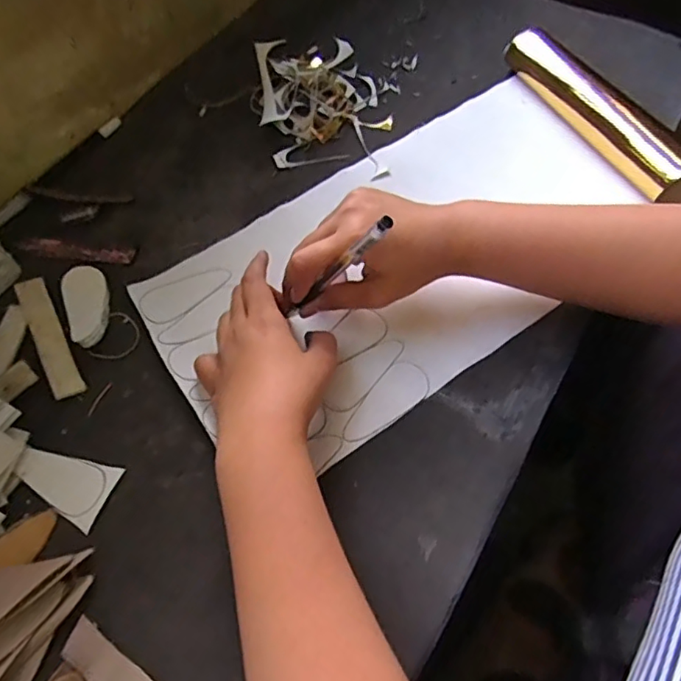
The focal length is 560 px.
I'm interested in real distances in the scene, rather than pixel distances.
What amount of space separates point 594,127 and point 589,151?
0.77 inches

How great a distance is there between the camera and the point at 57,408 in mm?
388

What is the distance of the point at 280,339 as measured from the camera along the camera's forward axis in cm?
35.6

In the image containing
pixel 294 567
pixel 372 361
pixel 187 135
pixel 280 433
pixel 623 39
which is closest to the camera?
pixel 294 567

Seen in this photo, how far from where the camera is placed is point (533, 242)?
0.371 metres

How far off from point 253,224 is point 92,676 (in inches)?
12.88

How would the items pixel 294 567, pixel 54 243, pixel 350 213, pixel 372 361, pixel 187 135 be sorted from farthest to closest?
pixel 187 135, pixel 54 243, pixel 372 361, pixel 350 213, pixel 294 567

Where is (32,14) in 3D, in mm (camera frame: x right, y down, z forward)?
(-231, -244, 419)

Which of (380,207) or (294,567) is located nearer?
(294,567)

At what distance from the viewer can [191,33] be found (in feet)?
1.885

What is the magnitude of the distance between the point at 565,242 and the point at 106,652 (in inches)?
14.55

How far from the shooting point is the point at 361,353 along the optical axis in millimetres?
408

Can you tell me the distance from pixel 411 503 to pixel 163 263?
265 mm

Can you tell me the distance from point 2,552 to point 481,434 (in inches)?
12.07

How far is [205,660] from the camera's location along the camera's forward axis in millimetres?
323

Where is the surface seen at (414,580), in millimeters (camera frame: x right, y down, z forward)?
(44, 143, 337)

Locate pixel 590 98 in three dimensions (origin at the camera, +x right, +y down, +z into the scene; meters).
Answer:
(0.220, -0.213, 0.495)

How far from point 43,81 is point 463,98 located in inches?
14.68

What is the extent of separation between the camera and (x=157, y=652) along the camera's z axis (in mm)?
320

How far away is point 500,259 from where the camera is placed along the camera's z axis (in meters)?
0.380

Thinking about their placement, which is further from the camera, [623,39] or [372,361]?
[623,39]

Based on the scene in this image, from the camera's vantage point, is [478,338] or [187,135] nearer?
[478,338]

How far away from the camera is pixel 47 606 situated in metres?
0.328
